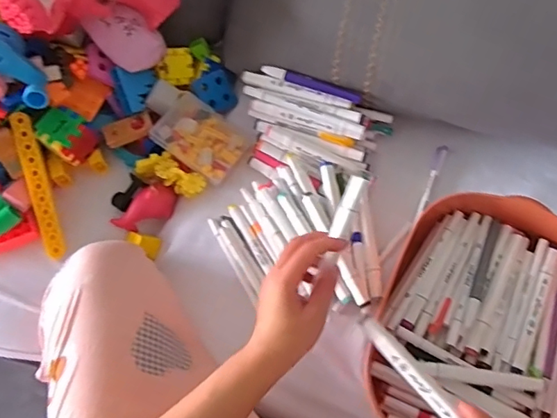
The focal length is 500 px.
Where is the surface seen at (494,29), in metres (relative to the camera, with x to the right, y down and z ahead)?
(0.249, -0.206, 0.551)

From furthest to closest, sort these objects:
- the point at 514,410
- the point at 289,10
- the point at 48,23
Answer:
the point at 289,10
the point at 48,23
the point at 514,410

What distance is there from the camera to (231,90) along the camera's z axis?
0.701 m

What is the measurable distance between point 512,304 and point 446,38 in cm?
31.1

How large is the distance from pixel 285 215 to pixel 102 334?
235mm

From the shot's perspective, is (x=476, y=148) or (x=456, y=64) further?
(x=476, y=148)

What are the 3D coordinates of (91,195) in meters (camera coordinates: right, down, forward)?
(-0.244, -0.018, 0.685)

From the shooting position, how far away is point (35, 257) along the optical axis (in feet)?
2.091

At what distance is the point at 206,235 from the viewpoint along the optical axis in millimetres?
634

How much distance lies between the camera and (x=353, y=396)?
24.18 inches

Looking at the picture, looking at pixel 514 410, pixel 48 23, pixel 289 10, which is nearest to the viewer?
pixel 514 410

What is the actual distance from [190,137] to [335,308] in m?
0.284

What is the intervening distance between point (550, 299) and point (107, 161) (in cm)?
56.3

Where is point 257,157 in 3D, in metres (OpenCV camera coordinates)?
(-0.025, -0.068, 0.655)

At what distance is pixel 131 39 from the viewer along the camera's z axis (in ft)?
2.031

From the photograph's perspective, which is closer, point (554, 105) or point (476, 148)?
point (554, 105)

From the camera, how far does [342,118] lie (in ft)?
1.978

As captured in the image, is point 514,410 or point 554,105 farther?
point 554,105

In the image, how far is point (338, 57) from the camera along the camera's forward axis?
59.3cm

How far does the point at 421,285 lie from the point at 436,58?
10.44 inches

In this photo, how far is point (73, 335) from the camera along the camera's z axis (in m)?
0.527

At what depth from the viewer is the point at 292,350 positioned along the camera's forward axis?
441 mm

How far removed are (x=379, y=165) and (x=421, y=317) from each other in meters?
0.208
